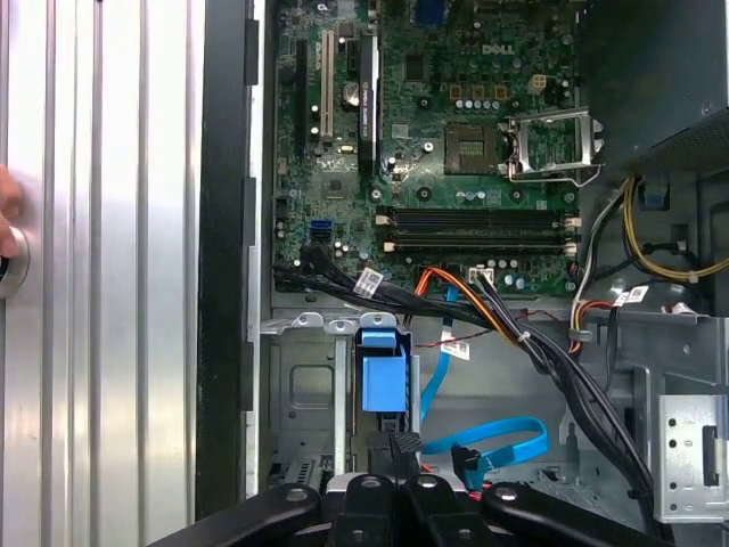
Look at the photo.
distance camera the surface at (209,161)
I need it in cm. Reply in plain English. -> Measured from the camera, the surface at (209,161) is 20.4 centimetres away.
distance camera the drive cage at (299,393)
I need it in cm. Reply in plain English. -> Measured from the camera, the drive cage at (299,393) is 37.2 centimetres away.
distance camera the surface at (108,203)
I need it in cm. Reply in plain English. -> Measured from the camera, the surface at (108,203) is 38.1 centimetres away.
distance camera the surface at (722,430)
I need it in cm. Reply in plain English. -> Measured from the camera, the surface at (722,430) is 21.5 centimetres away.
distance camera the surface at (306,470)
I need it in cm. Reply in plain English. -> Measured from the camera, the surface at (306,470) is 34.1 centimetres away.
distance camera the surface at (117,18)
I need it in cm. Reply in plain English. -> Measured from the camera, the surface at (117,18) is 38.8 centimetres away.
